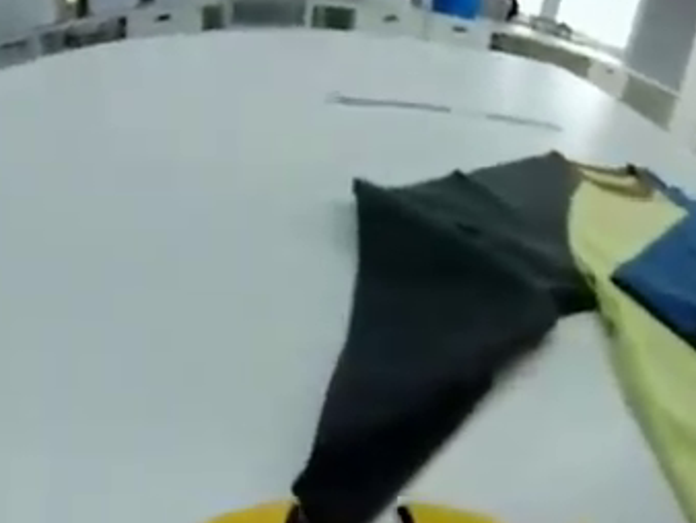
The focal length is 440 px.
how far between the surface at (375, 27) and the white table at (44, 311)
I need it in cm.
Looks like 234.0 cm.
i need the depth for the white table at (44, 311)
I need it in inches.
I'd say 6.8 in.
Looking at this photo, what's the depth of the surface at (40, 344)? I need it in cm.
15.6 cm from the camera.
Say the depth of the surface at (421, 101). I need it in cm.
It's roughly 47.4 cm from the lens.
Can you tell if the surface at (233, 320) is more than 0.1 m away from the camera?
Yes
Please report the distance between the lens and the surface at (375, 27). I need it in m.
Roughly 2.108 m.
